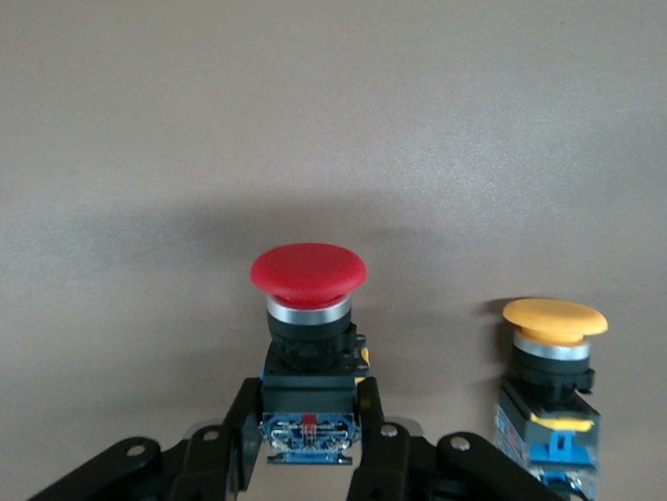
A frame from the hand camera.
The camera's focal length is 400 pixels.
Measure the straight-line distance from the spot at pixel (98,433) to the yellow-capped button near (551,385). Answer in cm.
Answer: 22.0
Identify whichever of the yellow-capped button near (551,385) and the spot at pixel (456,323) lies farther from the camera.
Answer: spot at pixel (456,323)
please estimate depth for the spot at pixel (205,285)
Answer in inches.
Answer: 7.7
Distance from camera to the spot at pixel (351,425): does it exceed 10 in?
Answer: no
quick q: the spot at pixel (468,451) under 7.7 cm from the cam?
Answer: no
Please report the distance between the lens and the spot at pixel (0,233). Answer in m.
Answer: 0.198
